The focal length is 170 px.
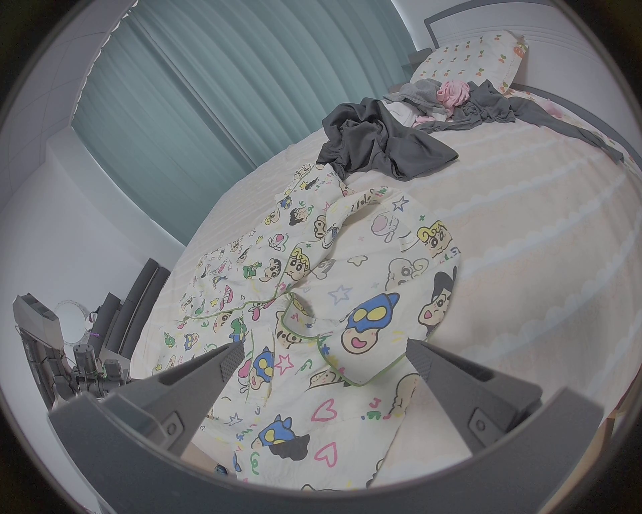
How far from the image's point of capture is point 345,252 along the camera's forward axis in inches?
8.63

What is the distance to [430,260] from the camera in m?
0.157

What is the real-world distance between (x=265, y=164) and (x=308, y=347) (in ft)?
4.045

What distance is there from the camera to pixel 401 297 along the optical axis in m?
0.119

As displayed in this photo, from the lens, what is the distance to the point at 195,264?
0.569 meters

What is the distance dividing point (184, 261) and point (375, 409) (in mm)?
946

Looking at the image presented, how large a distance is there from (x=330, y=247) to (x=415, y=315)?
140 millimetres

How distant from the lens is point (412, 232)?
0.185 metres

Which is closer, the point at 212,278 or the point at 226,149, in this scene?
the point at 212,278

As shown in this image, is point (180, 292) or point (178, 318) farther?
point (180, 292)

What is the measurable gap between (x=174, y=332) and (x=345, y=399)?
43.4cm

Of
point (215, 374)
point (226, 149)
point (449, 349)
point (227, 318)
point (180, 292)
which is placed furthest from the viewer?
point (226, 149)

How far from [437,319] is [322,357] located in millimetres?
99

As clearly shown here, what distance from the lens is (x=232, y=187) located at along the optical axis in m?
1.246

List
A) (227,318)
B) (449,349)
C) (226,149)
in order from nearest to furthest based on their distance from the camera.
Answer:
1. (449,349)
2. (227,318)
3. (226,149)

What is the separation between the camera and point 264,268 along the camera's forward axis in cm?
28.1

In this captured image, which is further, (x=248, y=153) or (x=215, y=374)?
(x=248, y=153)

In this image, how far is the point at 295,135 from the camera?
4.051 ft

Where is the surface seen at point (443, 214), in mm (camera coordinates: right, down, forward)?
(149, -51, 179)

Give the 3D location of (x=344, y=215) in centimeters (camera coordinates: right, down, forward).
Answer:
(3.3, -5.6, 23.1)

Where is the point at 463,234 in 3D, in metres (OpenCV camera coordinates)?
(0.153, -0.024, 0.152)

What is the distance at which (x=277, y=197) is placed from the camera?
410 millimetres

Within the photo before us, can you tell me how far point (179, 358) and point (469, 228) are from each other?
540 millimetres
